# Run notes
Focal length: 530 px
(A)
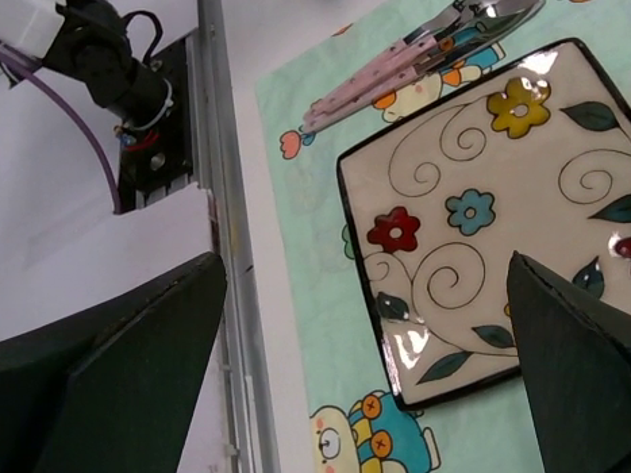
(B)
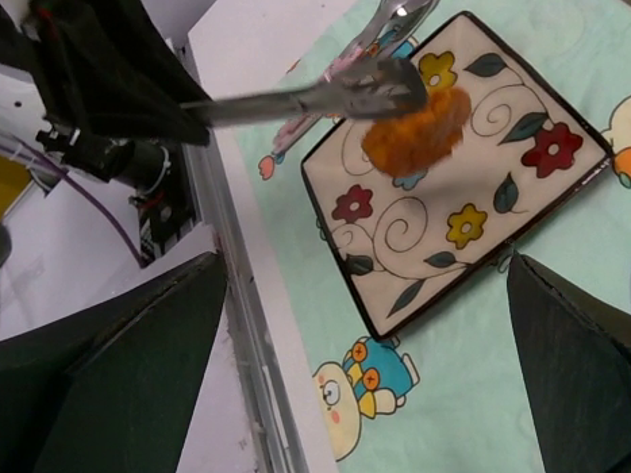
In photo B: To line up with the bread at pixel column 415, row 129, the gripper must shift right.
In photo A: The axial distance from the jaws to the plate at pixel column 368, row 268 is 12.7 cm.
